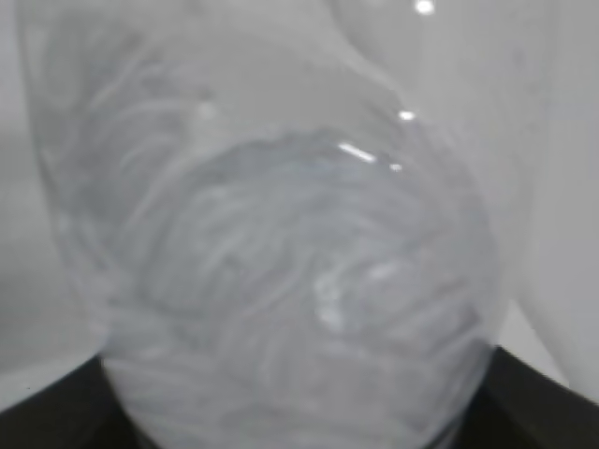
How much distance lies between pixel x=34, y=201 and pixel x=37, y=253, point to point (m)?
0.033
How far is pixel x=23, y=360 to pixel x=39, y=205 (m)?
0.087
distance pixel x=39, y=276 and pixel x=2, y=174
In m, please.
0.066
